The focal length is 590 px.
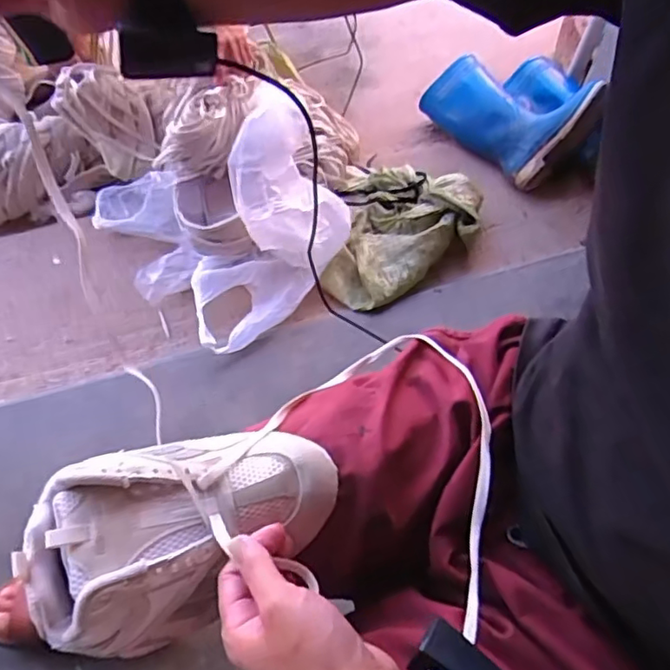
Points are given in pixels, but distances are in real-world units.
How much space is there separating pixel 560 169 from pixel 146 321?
822 millimetres

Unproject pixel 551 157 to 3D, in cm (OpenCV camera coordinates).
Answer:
(38.9, -31.8, 106.6)

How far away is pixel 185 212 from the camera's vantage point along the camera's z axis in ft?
3.438

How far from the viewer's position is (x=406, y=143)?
125.6cm

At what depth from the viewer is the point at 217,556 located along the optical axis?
402 millimetres

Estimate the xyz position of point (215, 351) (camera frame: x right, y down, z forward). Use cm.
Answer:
(-19.6, 2.6, 97.8)

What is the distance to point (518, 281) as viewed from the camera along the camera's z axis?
3.427 ft

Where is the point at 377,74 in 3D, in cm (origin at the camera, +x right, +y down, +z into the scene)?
(9.4, -57.2, 130.2)

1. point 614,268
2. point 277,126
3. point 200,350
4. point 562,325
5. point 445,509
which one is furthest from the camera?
point 200,350

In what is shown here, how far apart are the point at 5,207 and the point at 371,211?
0.715m

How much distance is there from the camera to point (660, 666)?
14.78 inches

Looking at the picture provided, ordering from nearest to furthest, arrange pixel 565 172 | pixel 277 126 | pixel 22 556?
pixel 22 556
pixel 277 126
pixel 565 172

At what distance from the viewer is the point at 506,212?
3.635ft

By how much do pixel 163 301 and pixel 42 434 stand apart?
292 mm

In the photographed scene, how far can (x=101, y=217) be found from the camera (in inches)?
43.78

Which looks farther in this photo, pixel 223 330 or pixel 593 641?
pixel 223 330

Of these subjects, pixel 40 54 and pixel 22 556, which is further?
pixel 40 54

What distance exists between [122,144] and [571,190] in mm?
854

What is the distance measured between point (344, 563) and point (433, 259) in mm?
669

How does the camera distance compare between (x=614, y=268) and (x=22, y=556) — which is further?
(x=22, y=556)

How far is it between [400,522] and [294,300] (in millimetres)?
628

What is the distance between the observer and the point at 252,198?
95.7 centimetres

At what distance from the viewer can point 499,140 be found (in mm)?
1128
